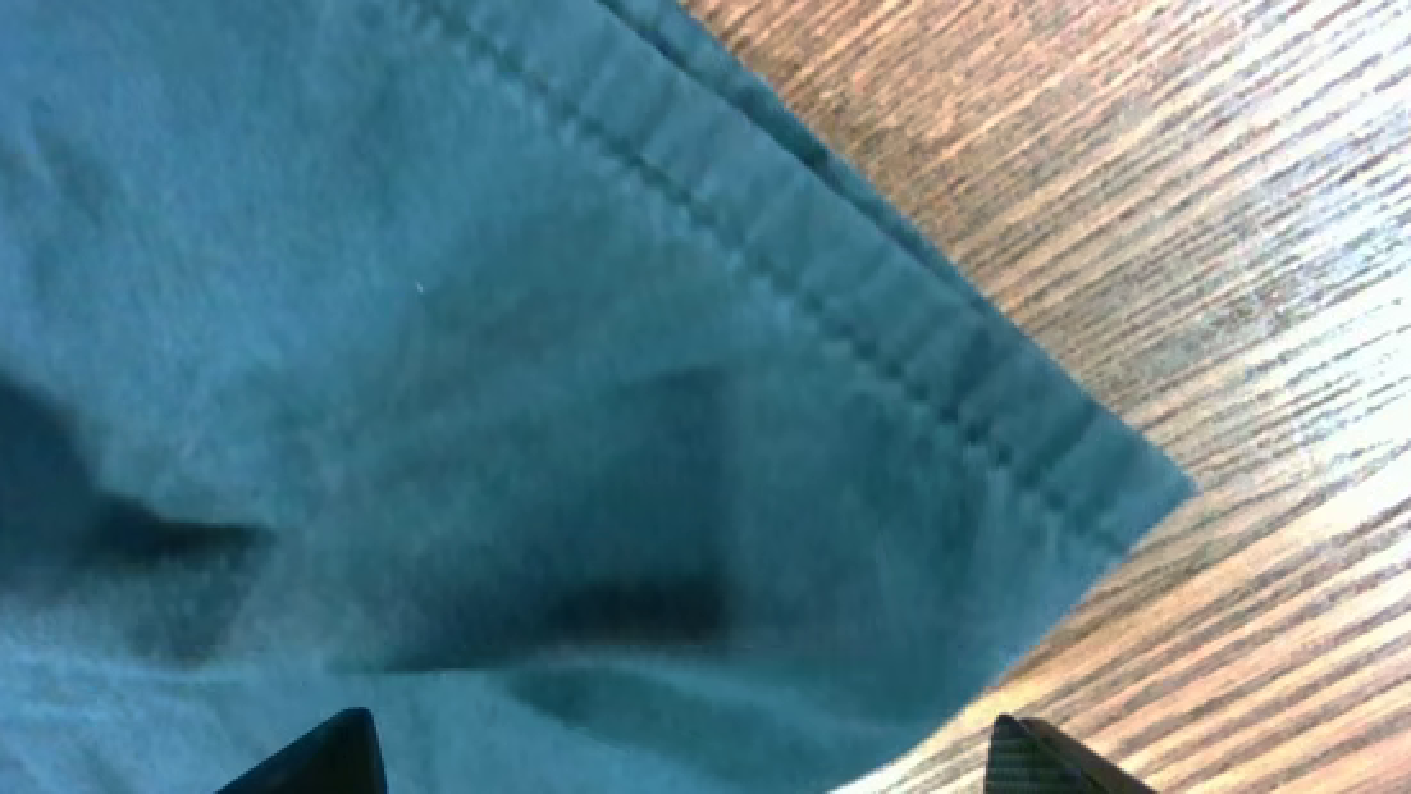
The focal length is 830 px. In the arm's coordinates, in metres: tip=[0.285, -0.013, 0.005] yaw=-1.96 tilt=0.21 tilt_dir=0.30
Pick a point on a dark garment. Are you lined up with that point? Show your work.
Dark garment: at (464, 408)
Spot straight below the gripper: (713, 702)
Error right in the picture ~ -0.031 m
Error up in the picture ~ 0.036 m
Picture right, in the arm's axes = (cos(yaw), sin(yaw)) = (cos(-1.96), sin(-1.96)) = (-0.379, -0.925)
Picture up, in the arm's axes = (-sin(yaw), cos(yaw)) = (0.925, -0.379)
Move = error right * picture right + error up * picture up = -0.031 * (-0.379, -0.925) + 0.036 * (0.925, -0.379) = (0.045, 0.015) m
Target = tip + move = (0.285, -0.013) + (0.045, 0.015) = (0.330, 0.002) m
Length of the move = sqrt(0.045**2 + 0.015**2) = 0.047 m
Lined up (within 0.02 m)? 0.047 >= 0.02, so no
